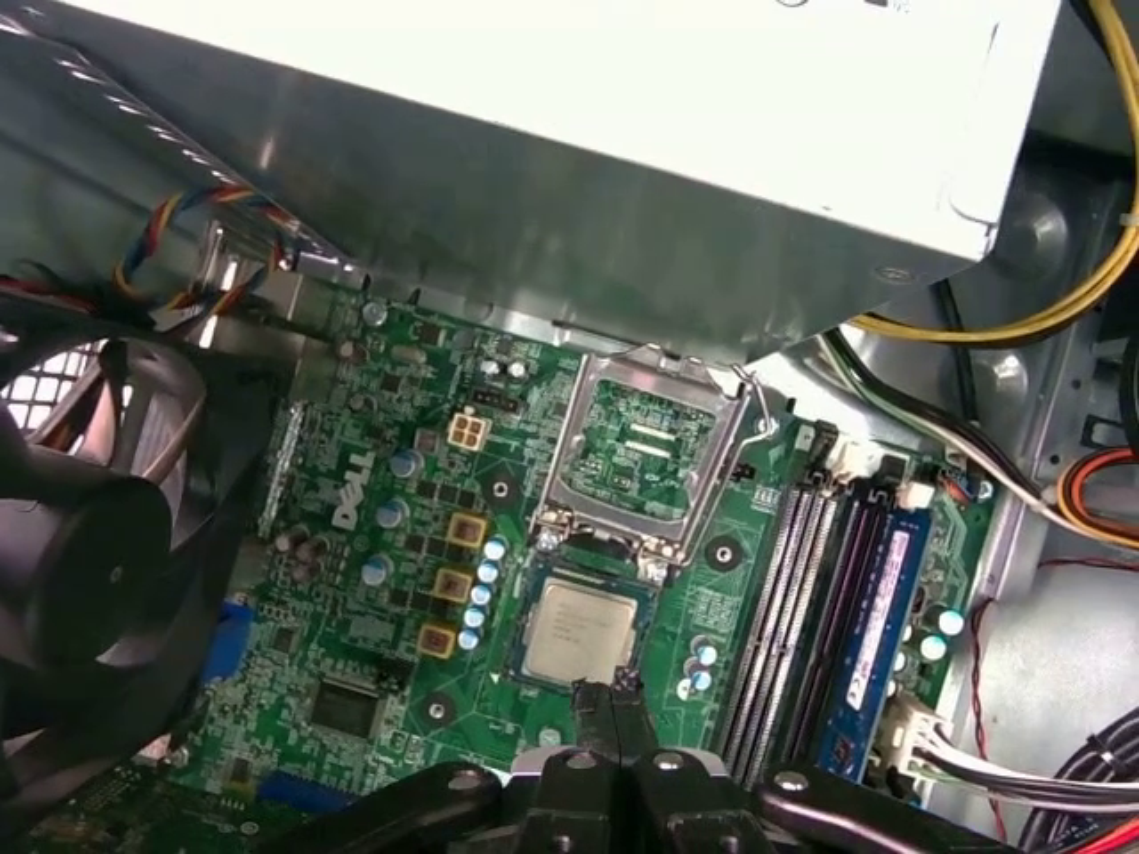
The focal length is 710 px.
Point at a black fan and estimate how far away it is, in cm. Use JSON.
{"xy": [89, 572], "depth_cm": 12.6}
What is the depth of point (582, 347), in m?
0.23
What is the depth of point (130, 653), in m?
0.16
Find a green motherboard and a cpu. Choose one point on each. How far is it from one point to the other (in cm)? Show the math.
Green motherboard: pixel (355, 623), depth ≈ 22.9 cm
Cpu: pixel (579, 632), depth ≈ 22.2 cm
Gap across the image ≈ 7.3 cm
Depth gap = 22.9 − 22.2 = 0.7 cm
Straight-line distance = √(gap across the image² + depth gap²) = √(7.3² + 0.7²) = 7.3 cm
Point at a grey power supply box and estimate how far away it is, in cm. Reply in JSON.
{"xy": [623, 107], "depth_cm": 8.7}
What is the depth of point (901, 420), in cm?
22.2
